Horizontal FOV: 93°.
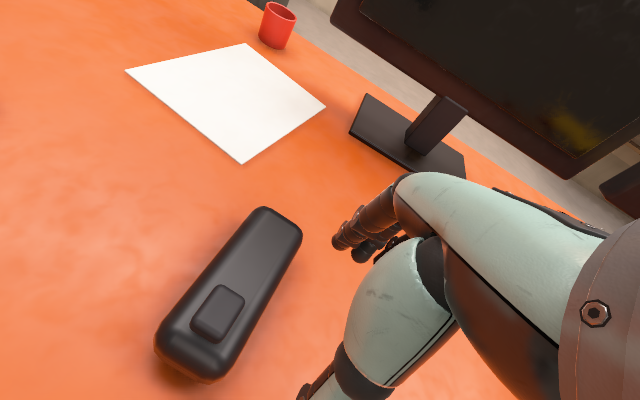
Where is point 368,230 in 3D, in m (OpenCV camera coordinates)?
(0.027, 0.017, 0.170)

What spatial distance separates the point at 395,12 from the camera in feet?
1.675

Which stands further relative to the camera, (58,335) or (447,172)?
(447,172)

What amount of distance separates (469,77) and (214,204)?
1.590ft

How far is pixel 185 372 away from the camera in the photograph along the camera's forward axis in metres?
0.240

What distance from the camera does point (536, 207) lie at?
7.8cm

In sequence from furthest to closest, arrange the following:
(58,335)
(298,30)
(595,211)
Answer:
(595,211)
(298,30)
(58,335)

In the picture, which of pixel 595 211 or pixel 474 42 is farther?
pixel 595 211

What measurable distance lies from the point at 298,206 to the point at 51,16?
0.452 m

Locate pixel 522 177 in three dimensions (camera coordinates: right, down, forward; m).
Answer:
(2.258, -0.251, 3.397)

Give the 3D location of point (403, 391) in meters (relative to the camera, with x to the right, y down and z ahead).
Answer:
(0.093, 0.213, 0.339)

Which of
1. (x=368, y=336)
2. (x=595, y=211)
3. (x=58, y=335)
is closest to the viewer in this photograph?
(x=368, y=336)

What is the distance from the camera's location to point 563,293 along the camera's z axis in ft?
0.172

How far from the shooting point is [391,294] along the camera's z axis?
0.086m

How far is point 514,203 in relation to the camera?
8.0 centimetres

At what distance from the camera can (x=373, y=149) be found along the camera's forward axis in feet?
2.032

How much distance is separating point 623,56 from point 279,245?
591 millimetres

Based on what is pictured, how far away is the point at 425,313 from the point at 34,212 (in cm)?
35.6

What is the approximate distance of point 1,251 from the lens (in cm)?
25.5

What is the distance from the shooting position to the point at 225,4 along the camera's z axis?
28.20 inches

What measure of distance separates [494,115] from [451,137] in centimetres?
27.0

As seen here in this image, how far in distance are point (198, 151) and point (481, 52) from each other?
1.589 feet

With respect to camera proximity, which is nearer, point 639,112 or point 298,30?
point 639,112
